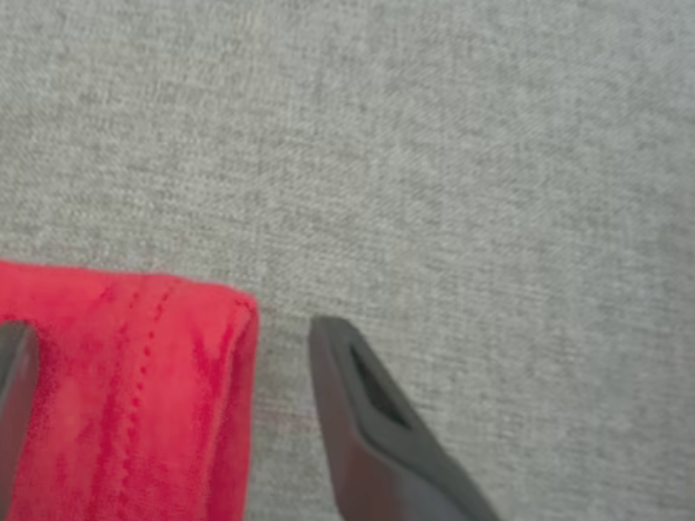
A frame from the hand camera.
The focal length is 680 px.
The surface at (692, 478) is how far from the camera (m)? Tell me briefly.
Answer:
Its depth is about 0.135 meters.
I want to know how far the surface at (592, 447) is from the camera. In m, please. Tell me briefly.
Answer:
Roughly 0.130 meters from the viewpoint.
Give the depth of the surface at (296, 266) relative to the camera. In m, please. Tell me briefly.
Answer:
Estimated at 0.120 meters.
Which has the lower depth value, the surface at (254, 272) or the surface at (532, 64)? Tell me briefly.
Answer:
That's the surface at (254, 272).
